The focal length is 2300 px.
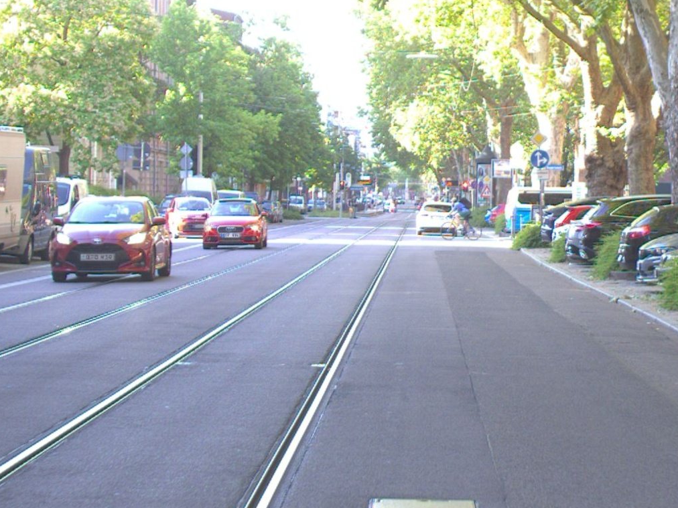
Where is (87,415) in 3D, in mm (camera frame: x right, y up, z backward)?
(-1683, -1081, -15510)

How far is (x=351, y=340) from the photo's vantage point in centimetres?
2344

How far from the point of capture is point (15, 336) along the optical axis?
76.3ft

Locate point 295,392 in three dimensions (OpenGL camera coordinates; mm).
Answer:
(-324, -1041, -17411)

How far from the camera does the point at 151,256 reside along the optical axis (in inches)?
1564

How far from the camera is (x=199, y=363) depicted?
66.2 ft

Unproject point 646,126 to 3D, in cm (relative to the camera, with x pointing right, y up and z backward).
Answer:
(954, 393, -7098)

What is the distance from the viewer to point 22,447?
44.0 ft

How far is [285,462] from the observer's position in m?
12.9

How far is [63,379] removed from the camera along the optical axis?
18.2 meters

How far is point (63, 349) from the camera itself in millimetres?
21425

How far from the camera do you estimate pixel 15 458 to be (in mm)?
12897
